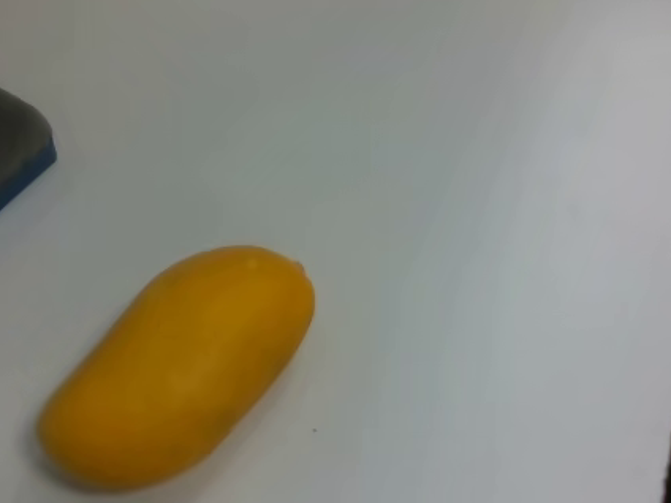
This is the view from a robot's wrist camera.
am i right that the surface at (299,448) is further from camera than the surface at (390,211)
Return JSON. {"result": false}
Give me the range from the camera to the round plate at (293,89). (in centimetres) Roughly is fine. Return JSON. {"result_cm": null}
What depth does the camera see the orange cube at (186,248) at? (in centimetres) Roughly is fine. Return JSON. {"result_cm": null}
